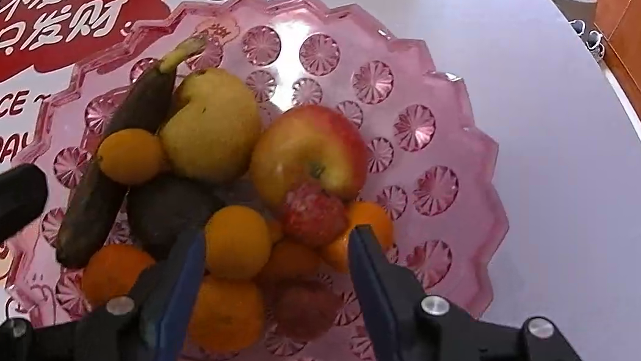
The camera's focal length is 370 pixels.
[request] If you're looking at the yellow pear in the image and want to look at the red apple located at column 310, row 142 next, which way do you shift your gaze, left or right?
[reply] right
[request] Which is horizontally closer to the image's right edge, the red apple or the yellow pear?
[reply] the red apple
